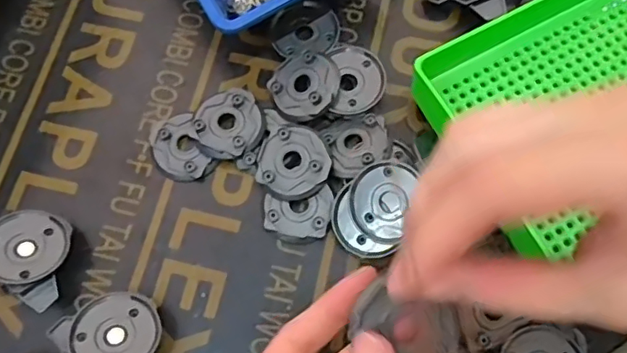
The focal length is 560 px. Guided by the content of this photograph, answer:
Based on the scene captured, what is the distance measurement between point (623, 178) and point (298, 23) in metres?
0.244

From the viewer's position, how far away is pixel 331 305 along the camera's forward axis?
23.2 cm

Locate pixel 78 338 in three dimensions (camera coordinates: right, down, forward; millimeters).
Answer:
(-113, 78, 269)

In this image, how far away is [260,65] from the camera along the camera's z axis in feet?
1.121

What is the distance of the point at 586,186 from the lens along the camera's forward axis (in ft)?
0.454

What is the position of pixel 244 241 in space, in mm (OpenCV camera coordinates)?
(-38, 36, 307)

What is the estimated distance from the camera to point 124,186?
12.53 inches

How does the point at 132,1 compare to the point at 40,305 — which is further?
the point at 132,1

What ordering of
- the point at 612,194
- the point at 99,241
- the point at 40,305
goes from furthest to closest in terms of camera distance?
the point at 99,241 > the point at 40,305 > the point at 612,194

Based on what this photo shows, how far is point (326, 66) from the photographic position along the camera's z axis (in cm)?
31.7

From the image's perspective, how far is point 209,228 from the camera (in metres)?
0.310

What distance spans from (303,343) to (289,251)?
0.080 m

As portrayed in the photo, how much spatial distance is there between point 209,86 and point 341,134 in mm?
89

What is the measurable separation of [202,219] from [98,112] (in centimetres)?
9.6

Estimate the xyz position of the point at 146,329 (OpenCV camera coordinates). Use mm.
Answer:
(-84, 77, 279)

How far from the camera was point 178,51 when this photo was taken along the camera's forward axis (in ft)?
1.140

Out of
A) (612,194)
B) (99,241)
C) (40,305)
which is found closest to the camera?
(612,194)

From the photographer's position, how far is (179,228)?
310 millimetres

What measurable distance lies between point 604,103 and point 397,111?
179 mm

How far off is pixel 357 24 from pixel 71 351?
244 millimetres

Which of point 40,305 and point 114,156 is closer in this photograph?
point 40,305

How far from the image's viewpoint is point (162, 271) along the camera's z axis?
0.303m

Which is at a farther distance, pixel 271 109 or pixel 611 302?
pixel 271 109
